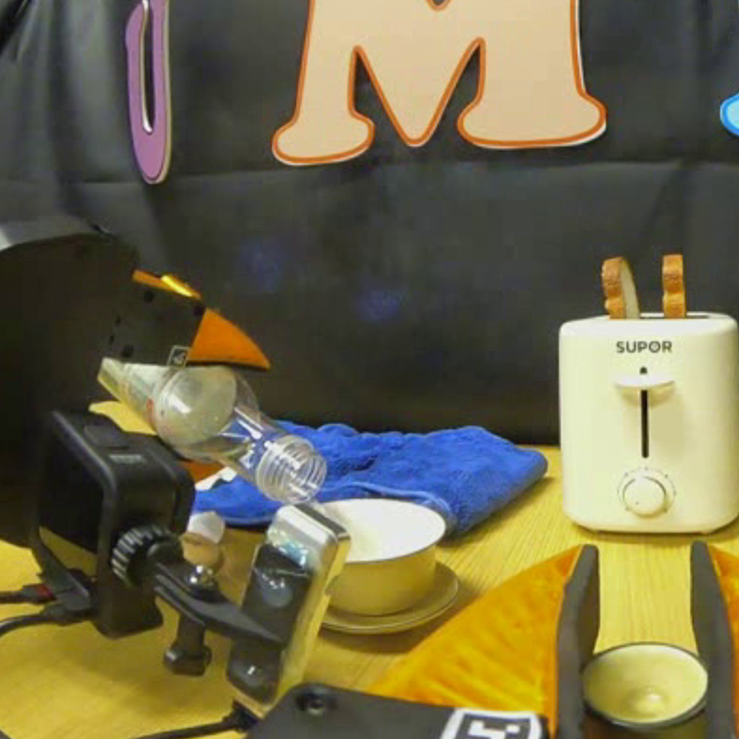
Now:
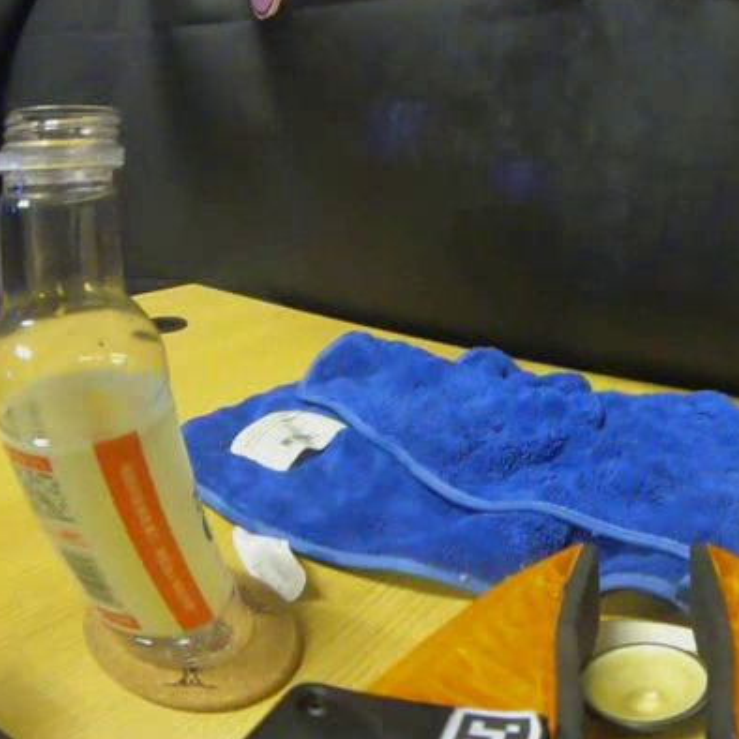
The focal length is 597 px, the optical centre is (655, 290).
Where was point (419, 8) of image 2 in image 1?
[264, 180]
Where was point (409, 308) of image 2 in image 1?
[286, 403]
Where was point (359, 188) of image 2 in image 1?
[236, 312]
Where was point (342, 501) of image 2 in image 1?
[246, 502]
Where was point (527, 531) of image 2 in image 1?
hidden
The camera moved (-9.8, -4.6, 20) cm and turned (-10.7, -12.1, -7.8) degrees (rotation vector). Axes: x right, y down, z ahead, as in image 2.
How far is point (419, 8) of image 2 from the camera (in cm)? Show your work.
Same point in image 1: (264, 180)
Lens distortion: too large to triangulate
Estimated depth ≈ 41.2 cm
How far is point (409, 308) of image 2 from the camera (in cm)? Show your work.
Same point in image 1: (286, 403)
Lens distortion: too large to triangulate
Estimated depth ≈ 52.0 cm
